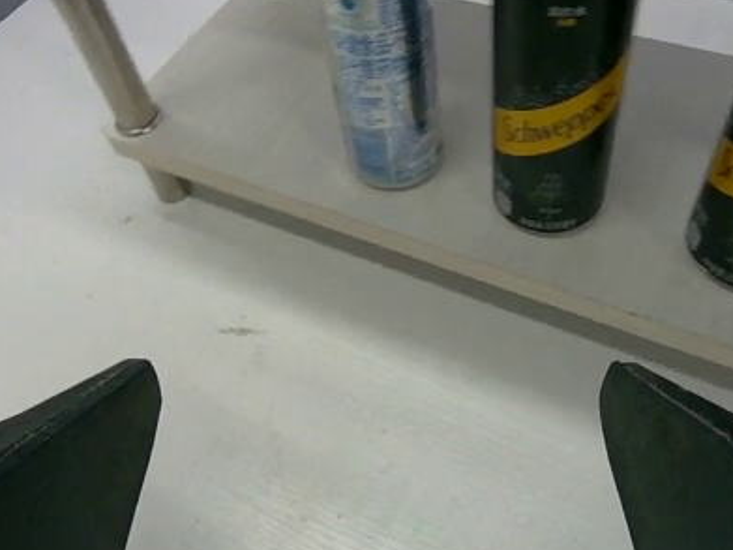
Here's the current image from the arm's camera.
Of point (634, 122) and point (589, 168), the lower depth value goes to point (589, 168).
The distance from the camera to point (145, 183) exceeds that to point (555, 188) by 18.3 centimetres.
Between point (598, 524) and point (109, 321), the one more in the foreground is point (598, 524).
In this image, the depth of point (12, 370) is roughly 43.9 centimetres.
